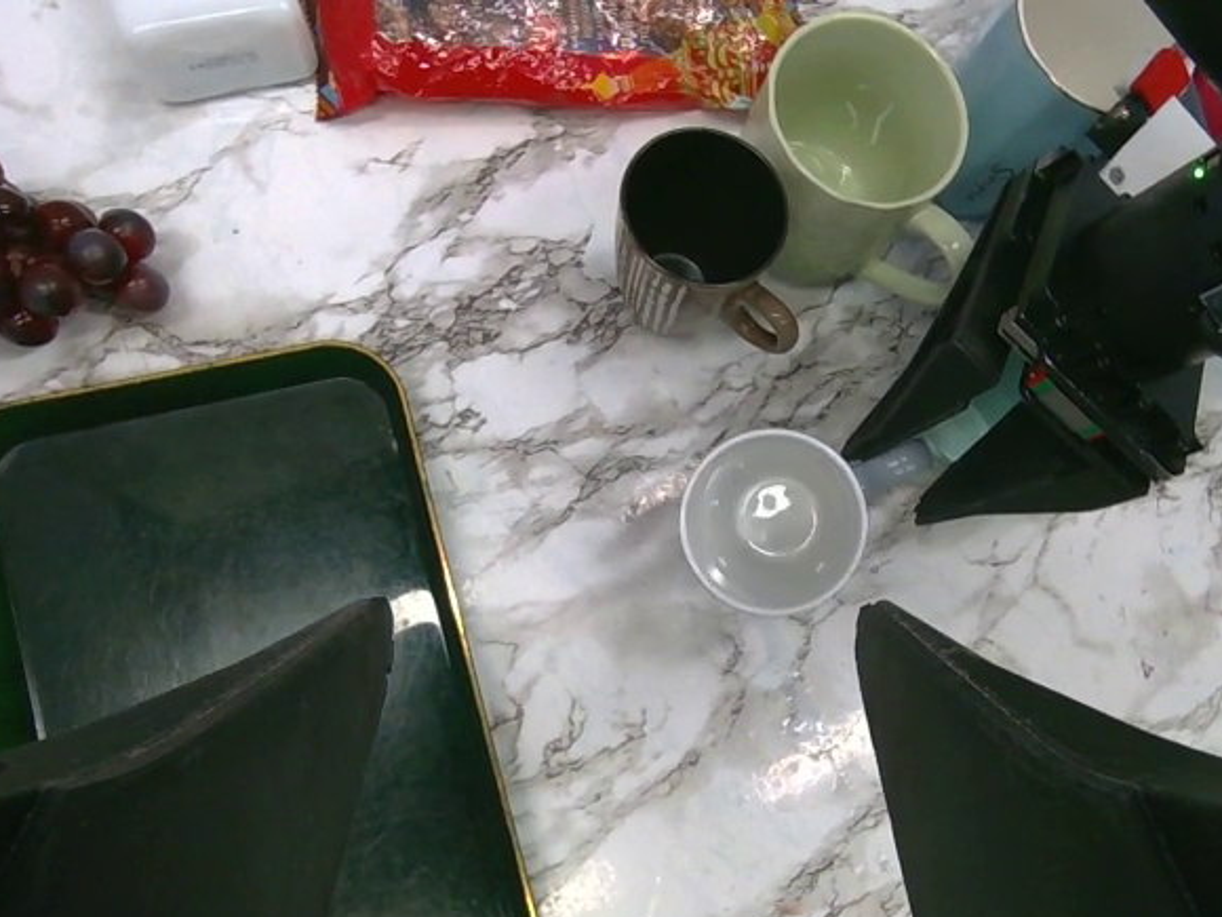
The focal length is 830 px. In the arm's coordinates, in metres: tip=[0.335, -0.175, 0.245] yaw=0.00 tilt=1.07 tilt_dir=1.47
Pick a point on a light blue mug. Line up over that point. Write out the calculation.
Light blue mug: at (1056, 62)
Spot straight below the gripper: (553, 652)
Offset right in the image ≈ 0.194 m
Offset up in the image ≈ 0.235 m
Image right, in the arm's axes = (cos(yaw), sin(yaw)) = (cos(0.00), sin(0.00)) = (1.000, 0.000)
Image up, in the arm's axes = (-sin(yaw), cos(yaw)) = (0.000, 1.000)
Move = offset right × image right + offset up × image up = 0.194 × (1.000, 0.000) + 0.235 × (0.000, 1.000) = (0.194, 0.235) m
Goal = tip + move = (0.335, -0.175) + (0.194, 0.235) = (0.529, 0.060) m
Distance to move = √(0.194² + 0.235²) = 0.305 m
Lined up before moving (within 0.02 m)? 0.305 ≥ 0.02, so no
